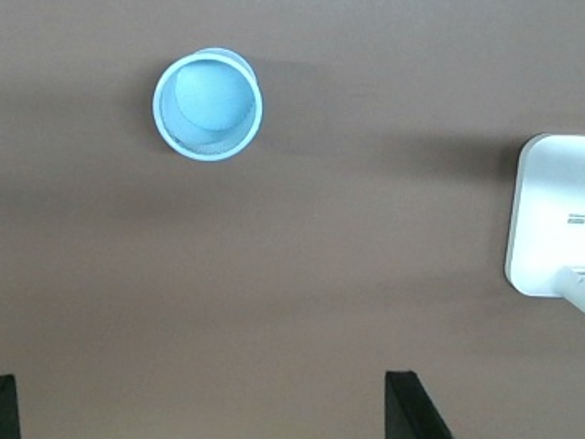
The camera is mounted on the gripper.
Q: How deep is the cup at 209,102 relative to the fingertips, in the gripper's pointing direction?
A: 44.3 cm
Q: tell me up or down in the wrist image to point at the cup at 209,102
A: up
